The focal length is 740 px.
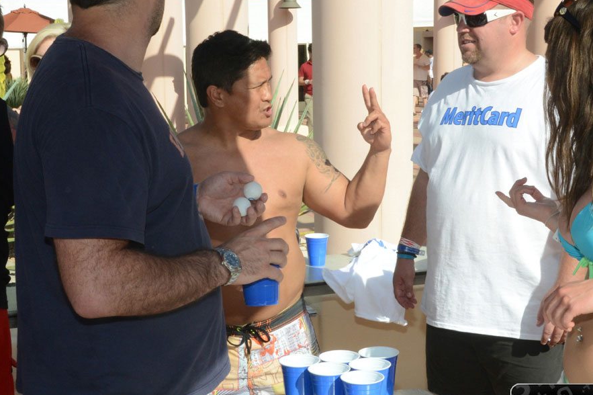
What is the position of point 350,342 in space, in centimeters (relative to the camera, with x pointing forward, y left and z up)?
(378, -28, -74)

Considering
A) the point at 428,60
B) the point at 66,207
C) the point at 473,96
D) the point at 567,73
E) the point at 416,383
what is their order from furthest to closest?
the point at 428,60
the point at 416,383
the point at 473,96
the point at 567,73
the point at 66,207

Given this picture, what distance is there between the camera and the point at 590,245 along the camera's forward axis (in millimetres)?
1887

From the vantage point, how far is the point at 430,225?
2978 millimetres

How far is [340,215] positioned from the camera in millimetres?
3106

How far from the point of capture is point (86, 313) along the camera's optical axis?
1.46 m

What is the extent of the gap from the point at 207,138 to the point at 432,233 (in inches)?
39.6

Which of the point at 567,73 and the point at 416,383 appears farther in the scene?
the point at 416,383

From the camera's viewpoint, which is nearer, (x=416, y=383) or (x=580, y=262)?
(x=580, y=262)

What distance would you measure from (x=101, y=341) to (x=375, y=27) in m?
3.07

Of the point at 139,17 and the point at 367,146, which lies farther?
the point at 367,146

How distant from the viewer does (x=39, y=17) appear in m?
12.7

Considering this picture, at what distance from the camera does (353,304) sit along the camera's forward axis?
368 centimetres

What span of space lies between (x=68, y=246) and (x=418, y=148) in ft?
6.69

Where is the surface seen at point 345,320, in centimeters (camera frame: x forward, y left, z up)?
(375, -25, -63)

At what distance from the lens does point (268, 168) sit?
3.01 metres

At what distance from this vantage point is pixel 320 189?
10.1 ft

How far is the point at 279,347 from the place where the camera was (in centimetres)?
279

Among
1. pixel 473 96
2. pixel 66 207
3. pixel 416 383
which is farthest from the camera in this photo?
pixel 416 383

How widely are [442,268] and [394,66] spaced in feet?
5.84

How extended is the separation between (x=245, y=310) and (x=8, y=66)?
851 centimetres

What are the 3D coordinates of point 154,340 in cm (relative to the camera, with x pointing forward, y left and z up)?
(163, 31, -32)

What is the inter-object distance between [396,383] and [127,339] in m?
2.49
